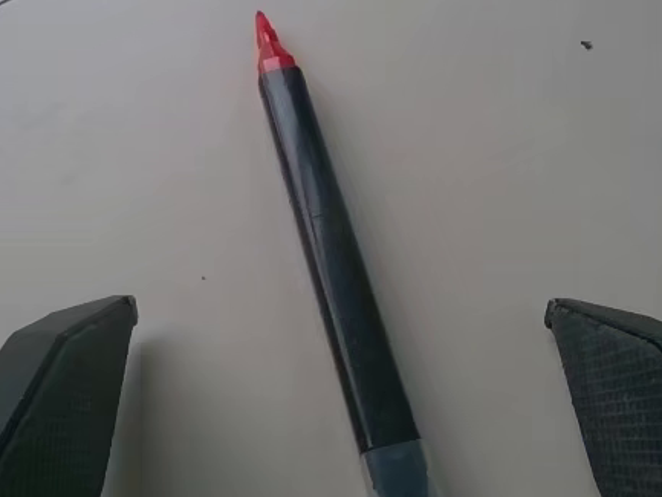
Find the distance between point 268,81 and the marker seen at 337,302. Give it in inches.
1.9 inches

Not the pixel distance, the real one: how far is point 564,306 from point 254,8? Give it in inches.
3.8 inches

Depth reading at point 190,133? Give it in inches.
4.9 inches

